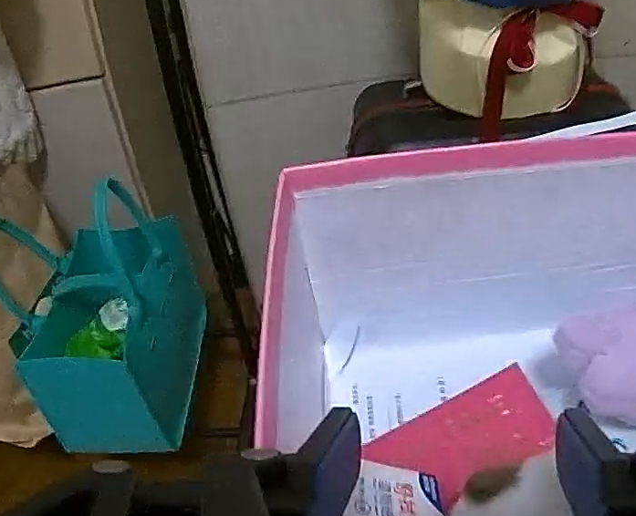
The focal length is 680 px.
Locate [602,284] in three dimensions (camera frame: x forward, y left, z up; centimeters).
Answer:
(30.0, -13.3, -1.3)

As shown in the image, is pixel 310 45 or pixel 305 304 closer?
pixel 305 304

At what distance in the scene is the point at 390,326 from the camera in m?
0.320

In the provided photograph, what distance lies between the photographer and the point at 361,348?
32.3cm

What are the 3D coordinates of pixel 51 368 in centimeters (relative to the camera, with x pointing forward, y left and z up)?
(79.7, 33.6, -13.4)

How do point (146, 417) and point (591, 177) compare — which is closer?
point (591, 177)

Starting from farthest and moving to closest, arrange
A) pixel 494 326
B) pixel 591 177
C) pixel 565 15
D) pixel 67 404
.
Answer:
1. pixel 67 404
2. pixel 565 15
3. pixel 494 326
4. pixel 591 177

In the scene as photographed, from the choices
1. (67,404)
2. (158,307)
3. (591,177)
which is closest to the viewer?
(591,177)

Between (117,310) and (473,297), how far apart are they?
0.699 metres

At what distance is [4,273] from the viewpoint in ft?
2.962

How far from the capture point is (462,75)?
72.3 cm

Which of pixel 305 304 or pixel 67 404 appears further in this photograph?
pixel 67 404

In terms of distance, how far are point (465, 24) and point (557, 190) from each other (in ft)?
1.603

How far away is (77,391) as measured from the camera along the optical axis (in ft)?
2.687

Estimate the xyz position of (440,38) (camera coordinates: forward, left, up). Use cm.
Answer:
(72.7, -13.1, 24.7)

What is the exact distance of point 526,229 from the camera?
11.00 inches

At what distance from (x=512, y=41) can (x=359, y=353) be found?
0.485 meters

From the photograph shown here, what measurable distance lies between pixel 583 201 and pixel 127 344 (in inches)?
25.48

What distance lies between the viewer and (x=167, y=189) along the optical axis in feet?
4.022

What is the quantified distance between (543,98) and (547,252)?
494 millimetres

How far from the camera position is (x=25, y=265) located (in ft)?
3.089

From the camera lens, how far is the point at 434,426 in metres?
0.267

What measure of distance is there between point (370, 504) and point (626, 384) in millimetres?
101
